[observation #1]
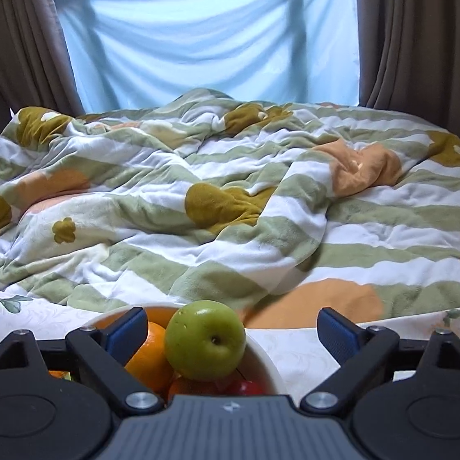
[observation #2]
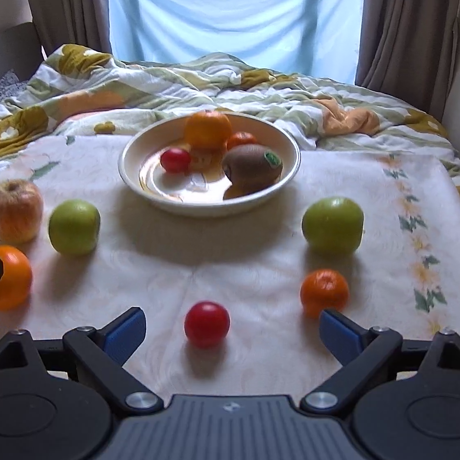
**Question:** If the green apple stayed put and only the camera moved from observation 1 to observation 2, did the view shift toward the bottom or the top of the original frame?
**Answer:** The bottom.

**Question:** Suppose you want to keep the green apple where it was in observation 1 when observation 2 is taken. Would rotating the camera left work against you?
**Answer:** Yes.

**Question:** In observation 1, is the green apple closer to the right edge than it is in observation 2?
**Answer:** No.

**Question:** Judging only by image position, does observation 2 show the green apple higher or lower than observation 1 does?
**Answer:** Higher.

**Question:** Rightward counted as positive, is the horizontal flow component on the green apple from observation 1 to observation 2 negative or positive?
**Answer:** Positive.

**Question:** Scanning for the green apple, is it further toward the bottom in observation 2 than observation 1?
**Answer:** No.

